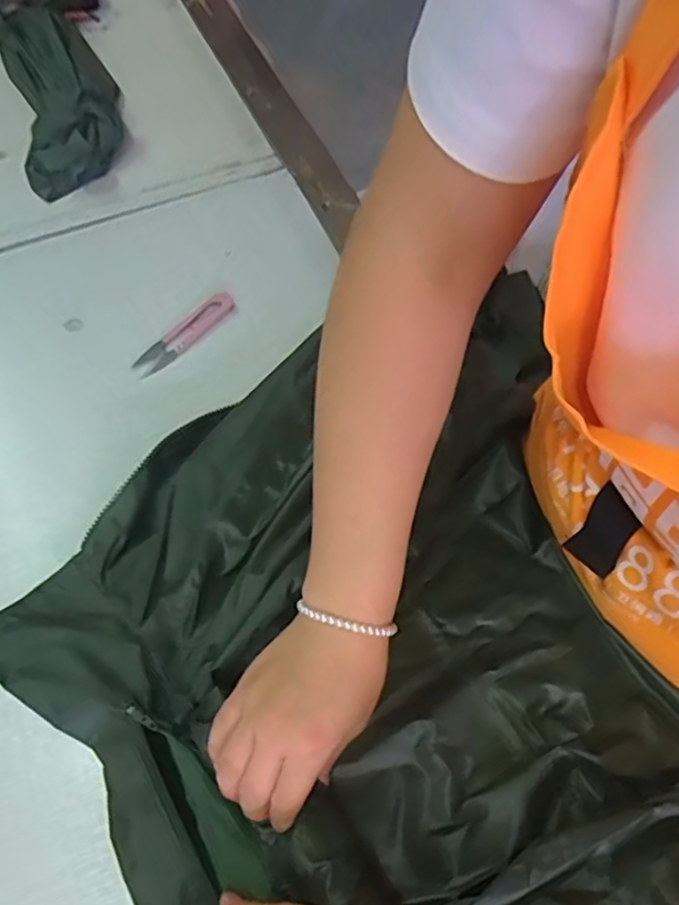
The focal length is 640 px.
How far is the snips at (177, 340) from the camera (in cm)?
53.9
